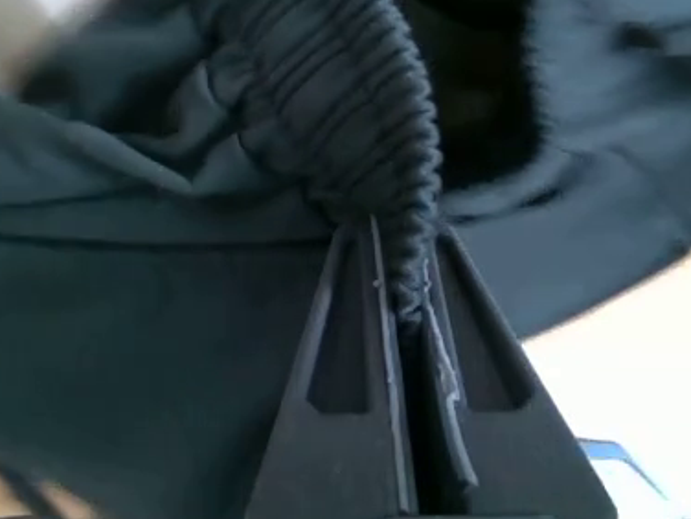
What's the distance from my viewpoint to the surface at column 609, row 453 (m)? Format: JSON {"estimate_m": 1.0}
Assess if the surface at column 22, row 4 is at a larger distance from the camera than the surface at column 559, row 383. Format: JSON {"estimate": false}
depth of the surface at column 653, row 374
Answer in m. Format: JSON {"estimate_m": 1.3}
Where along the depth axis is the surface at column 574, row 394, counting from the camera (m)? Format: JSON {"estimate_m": 1.3}
